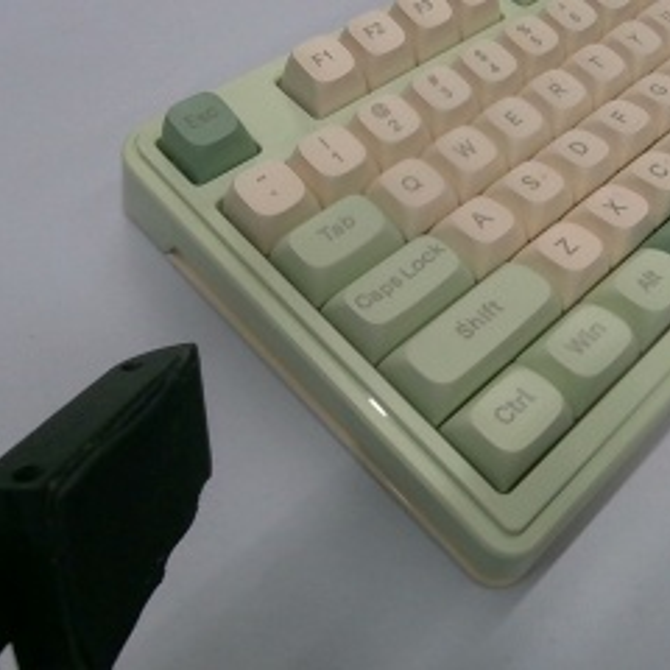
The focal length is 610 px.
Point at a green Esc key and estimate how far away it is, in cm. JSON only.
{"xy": [207, 143], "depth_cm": 14.6}
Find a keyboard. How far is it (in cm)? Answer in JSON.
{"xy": [495, 205], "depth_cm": 14.7}
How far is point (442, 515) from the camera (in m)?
0.120
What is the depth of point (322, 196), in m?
0.148
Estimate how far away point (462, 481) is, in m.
0.117
